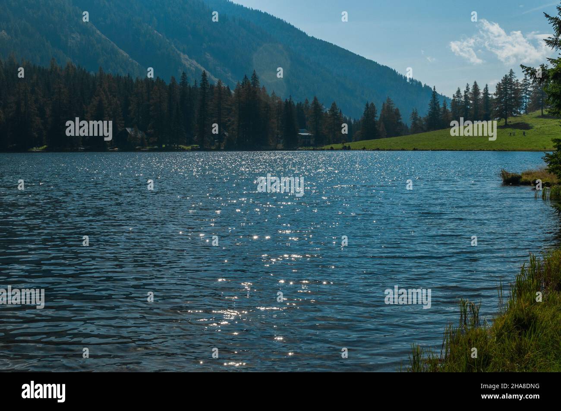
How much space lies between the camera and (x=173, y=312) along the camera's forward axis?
14.8 metres

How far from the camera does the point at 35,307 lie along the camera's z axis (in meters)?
15.3

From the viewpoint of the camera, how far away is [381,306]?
50.2 feet

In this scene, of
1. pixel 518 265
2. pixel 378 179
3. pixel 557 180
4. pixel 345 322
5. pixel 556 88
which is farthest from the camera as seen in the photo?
pixel 378 179

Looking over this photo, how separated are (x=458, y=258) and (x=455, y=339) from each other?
10.8 metres

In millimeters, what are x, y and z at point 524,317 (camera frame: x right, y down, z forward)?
(5562, 2562, 11641)

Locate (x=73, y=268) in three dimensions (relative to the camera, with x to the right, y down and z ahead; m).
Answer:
(-8.10, 2.47, 19.97)

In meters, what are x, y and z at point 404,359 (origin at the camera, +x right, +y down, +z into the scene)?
(2.79, 3.46, 11.45)

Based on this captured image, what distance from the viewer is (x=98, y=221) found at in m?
32.1

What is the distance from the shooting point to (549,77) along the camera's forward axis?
23.9 meters

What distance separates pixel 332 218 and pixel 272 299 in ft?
60.1

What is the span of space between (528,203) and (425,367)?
3384 cm

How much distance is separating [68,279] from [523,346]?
1492 cm

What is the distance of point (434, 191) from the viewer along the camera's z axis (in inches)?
2003

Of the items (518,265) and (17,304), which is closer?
(17,304)

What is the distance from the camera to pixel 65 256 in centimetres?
2209

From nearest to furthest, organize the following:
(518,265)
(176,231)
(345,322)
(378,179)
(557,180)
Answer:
(345,322) → (518,265) → (176,231) → (557,180) → (378,179)

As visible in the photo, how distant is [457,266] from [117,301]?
12.8 metres

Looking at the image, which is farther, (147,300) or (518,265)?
(518,265)

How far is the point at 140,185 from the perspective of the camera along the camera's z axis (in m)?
57.4

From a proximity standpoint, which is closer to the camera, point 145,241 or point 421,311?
point 421,311

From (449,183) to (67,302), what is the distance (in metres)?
51.7

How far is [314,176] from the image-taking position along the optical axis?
7381 cm
